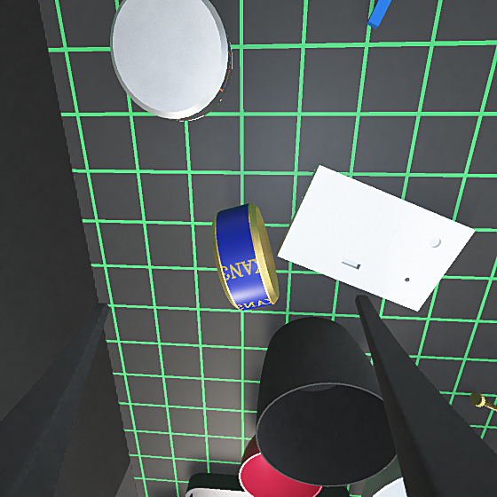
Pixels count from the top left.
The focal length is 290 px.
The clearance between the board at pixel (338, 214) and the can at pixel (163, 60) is 3.8 inches.
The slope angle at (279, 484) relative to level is 73°.
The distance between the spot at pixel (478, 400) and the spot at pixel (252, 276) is 12.2 inches.
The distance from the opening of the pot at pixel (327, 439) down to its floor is 3.7 inches.
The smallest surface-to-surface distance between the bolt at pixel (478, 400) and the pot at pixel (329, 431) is 5.2 inches.
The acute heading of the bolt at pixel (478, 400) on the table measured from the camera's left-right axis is 27°.
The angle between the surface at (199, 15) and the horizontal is 0°.
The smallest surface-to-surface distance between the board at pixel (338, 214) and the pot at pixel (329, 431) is 1.8 inches.
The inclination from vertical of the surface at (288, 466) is 0°.
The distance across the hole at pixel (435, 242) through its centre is 0.4 inches.
